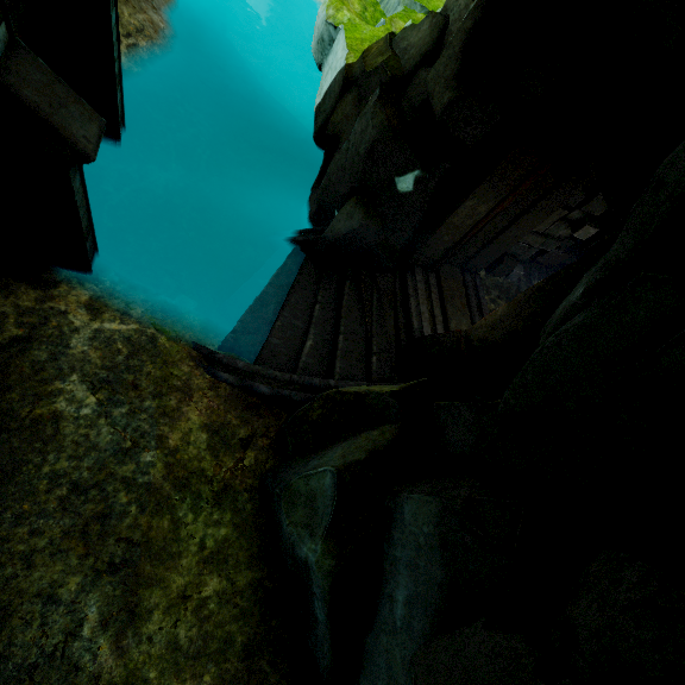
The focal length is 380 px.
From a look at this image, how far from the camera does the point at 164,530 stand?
505 centimetres

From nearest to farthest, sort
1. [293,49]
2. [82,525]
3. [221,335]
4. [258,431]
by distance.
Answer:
[82,525] < [258,431] < [221,335] < [293,49]

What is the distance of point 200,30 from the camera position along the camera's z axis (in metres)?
11.6

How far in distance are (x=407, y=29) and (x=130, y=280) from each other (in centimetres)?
737

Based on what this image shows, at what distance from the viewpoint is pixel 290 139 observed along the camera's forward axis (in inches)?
451

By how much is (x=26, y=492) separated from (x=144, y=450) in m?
1.36

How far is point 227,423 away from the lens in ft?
20.2

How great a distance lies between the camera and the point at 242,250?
905cm

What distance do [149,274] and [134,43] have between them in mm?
6372

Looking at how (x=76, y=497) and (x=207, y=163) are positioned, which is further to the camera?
(x=207, y=163)

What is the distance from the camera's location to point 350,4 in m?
9.83

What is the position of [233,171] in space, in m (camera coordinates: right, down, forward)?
(-2.83, -4.41, 9.97)

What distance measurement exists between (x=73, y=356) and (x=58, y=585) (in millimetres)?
3073

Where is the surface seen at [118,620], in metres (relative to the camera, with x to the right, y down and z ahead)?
(-2.69, 3.33, 4.45)

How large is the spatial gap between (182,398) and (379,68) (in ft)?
23.5

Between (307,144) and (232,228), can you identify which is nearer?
(232,228)

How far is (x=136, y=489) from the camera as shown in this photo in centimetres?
516

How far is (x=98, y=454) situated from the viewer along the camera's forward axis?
17.0ft

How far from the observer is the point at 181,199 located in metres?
8.89

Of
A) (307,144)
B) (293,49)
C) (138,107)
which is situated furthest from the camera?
(293,49)

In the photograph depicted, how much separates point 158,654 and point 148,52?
12.5m

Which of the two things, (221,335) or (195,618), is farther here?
(221,335)

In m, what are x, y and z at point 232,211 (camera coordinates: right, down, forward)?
(-2.71, -3.21, 9.42)
